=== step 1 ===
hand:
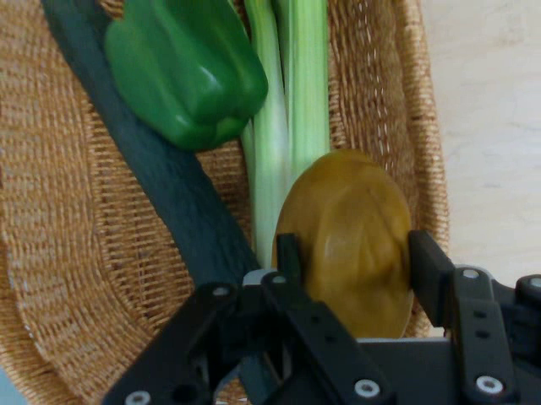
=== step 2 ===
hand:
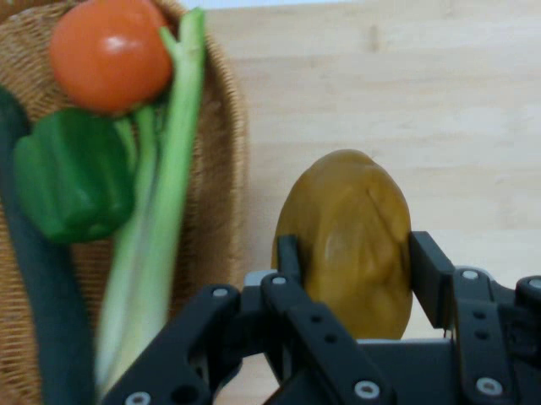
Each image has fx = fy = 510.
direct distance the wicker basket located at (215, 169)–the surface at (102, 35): 12.1 cm
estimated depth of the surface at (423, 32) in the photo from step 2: 40.8 cm
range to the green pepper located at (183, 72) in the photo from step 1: 25.5 cm
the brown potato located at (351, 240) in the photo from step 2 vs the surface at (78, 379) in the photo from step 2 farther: the surface at (78, 379) in the photo from step 2
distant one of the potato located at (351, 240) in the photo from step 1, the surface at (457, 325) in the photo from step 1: the potato located at (351, 240) in the photo from step 1
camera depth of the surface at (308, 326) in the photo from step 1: 11.4 cm
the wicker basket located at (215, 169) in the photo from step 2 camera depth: 38.7 cm
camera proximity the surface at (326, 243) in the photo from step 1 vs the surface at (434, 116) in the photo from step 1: the surface at (326, 243) in the photo from step 1
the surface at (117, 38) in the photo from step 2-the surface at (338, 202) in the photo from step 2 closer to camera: the surface at (338, 202) in the photo from step 2
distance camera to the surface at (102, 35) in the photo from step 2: 31.9 cm
